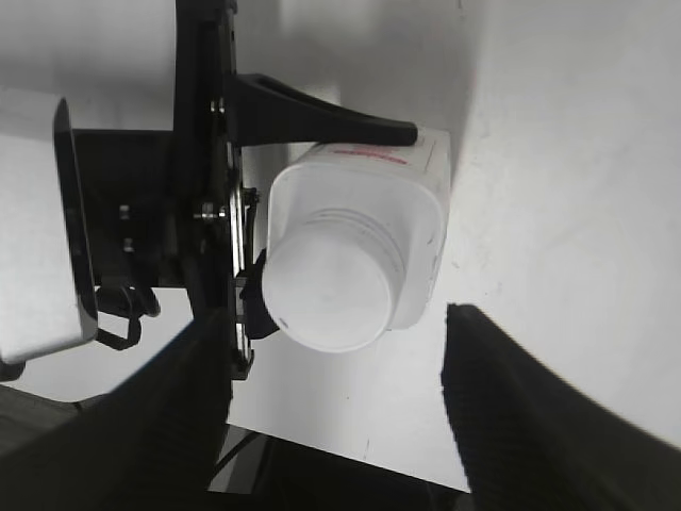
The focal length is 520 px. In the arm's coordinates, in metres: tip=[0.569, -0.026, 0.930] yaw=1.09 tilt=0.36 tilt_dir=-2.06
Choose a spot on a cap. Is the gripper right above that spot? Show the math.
Cap: pixel (328, 291)
Going straight down, the gripper lands at: (374, 283)
Error right in the picture ≈ -0.012 m
Error up in the picture ≈ -0.004 m
Picture right, in the arm's axes = (cos(yaw), sin(yaw)) = (cos(1.09), sin(1.09)) = (0.462, 0.887)
Picture up, in the arm's axes = (-sin(yaw), cos(yaw)) = (-0.887, 0.462)
Move = error right · picture right + error up · picture up = -0.012 · (0.462, 0.887) + (-0.004) · (-0.887, 0.462) = (-0.002, -0.012) m
Goal = tip + move = (0.569, -0.026) + (-0.002, -0.012) = (0.567, -0.038) m
Length of the move = √((-0.002)² + (-0.012)²) = 0.012 m
Lined up (within 0.02 m)? 0.012 < 0.02, so yes
